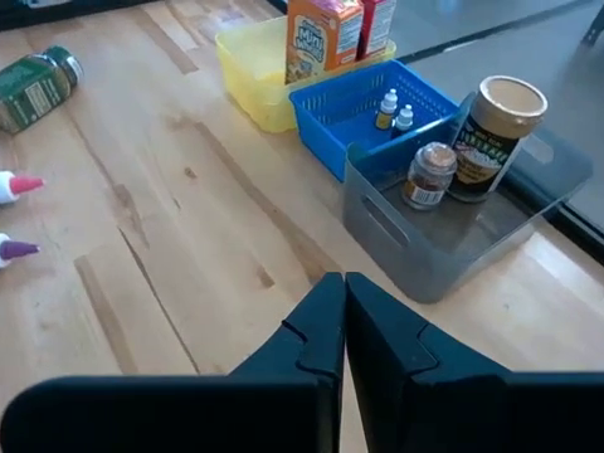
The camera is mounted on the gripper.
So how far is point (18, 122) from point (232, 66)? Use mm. 229
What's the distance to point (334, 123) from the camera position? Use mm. 478
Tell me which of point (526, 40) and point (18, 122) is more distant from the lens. point (526, 40)
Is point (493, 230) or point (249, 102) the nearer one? point (493, 230)
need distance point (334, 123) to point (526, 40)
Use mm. 2620
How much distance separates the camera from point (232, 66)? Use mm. 453
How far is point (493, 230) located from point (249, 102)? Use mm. 292
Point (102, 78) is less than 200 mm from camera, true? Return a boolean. false
